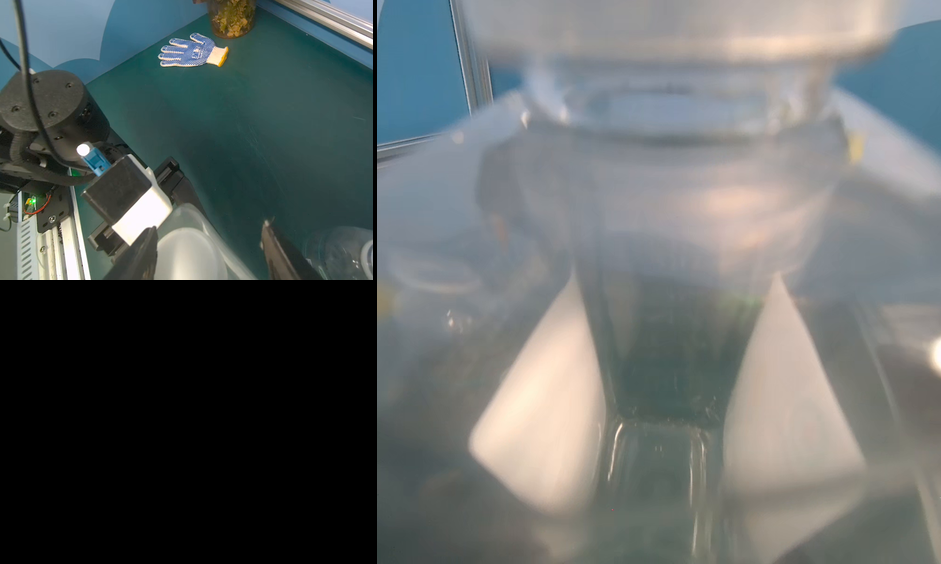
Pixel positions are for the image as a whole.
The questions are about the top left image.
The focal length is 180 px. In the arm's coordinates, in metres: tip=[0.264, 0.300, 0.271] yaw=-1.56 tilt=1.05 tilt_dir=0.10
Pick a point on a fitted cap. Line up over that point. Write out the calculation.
Fitted cap: at (187, 261)
Where the gripper would land: (230, 255)
Error right in the image ≈ -0.009 m
Error up in the image ≈ -0.010 m
Image right, in the arm's axes = (cos(yaw), sin(yaw)) = (cos(-1.56), sin(-1.56)) = (0.011, -1.000)
Image up, in the arm's axes = (-sin(yaw), cos(yaw)) = (1.000, 0.011)
Move = error right × image right + error up × image up = -0.009 × (0.011, -1.000) + (-0.010) × (1.000, 0.011) = (-0.010, 0.009) m
New position = tip + move = (0.264, 0.300) + (-0.010, 0.009) = (0.254, 0.309) m
Distance to move = √((-0.010)² + 0.009²) = 0.013 m
Already lined up (within 0.02 m)? 0.013 < 0.02, so yes
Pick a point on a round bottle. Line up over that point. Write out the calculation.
Round bottle: at (369, 264)
Where the gripper would land: (230, 255)
Error right in the image ≈ 0.128 m
Error up in the image ≈ -0.010 m
Image right, in the arm's axes = (cos(yaw), sin(yaw)) = (cos(-1.56), sin(-1.56)) = (0.011, -1.000)
Image up, in the arm's axes = (-sin(yaw), cos(yaw)) = (1.000, 0.011)
Move = error right × image right + error up × image up = 0.128 × (0.011, -1.000) + (-0.010) × (1.000, 0.011) = (-0.009, -0.128) m
New position = tip + move = (0.264, 0.300) + (-0.009, -0.128) = (0.255, 0.172) m
Distance to move = √((-0.009)² + (-0.128)²) = 0.128 m
Already lined up (within 0.02 m)? 0.128 ≥ 0.02, so no
